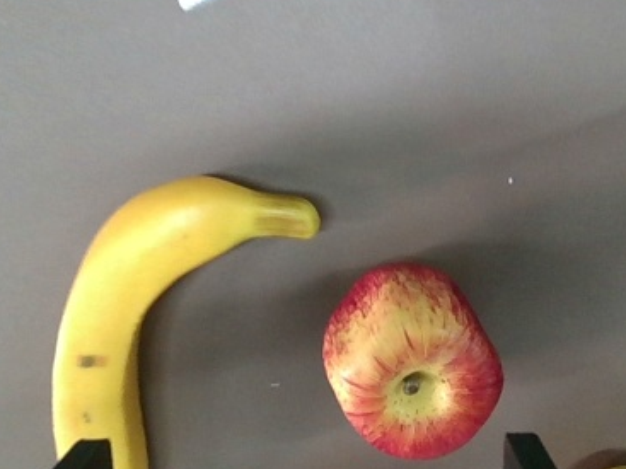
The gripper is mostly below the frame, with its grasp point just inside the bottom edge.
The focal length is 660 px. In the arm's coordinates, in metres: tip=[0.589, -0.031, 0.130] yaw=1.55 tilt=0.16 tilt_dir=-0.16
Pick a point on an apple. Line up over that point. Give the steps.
Apple: at (411, 364)
Going straight down, the gripper lands at: (338, 263)
Gap right in the picture ≈ 0.029 m
Gap up in the picture ≈ -0.018 m
Picture right, in the arm's axes = (cos(yaw), sin(yaw)) = (cos(1.55), sin(1.55)) = (0.021, 1.000)
Picture up, in the arm's axes = (-sin(yaw), cos(yaw)) = (-1.000, 0.021)
Move = gap right * picture right + gap up * picture up = 0.029 * (0.021, 1.000) + (-0.018) * (-1.000, 0.021) = (0.019, 0.029) m
Goal = tip + move = (0.589, -0.031) + (0.019, 0.029) = (0.608, -0.002) m
Length of the move = sqrt(0.019^2 + 0.029^2) = 0.035 m
Lined up before moving (within 0.02 m)? 0.035 >= 0.02, so no
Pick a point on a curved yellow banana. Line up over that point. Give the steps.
Curved yellow banana: at (185, 222)
Going straight down, the gripper lands at: (338, 263)
Gap right in the picture ≈ -0.059 m
Gap up in the picture ≈ 0.029 m
Picture right, in the arm's axes = (cos(yaw), sin(yaw)) = (cos(1.55), sin(1.55)) = (0.021, 1.000)
Picture up, in the arm's axes = (-sin(yaw), cos(yaw)) = (-1.000, 0.021)
Move = gap right * picture right + gap up * picture up = -0.059 * (0.021, 1.000) + 0.029 * (-1.000, 0.021) = (-0.030, -0.058) m
Goal = tip + move = (0.589, -0.031) + (-0.030, -0.058) = (0.559, -0.089) m
Length of the move = sqrt((-0.030)^2 + (-0.058)^2) = 0.065 m
Lined up before moving (within 0.02 m)? 0.065 >= 0.02, so no
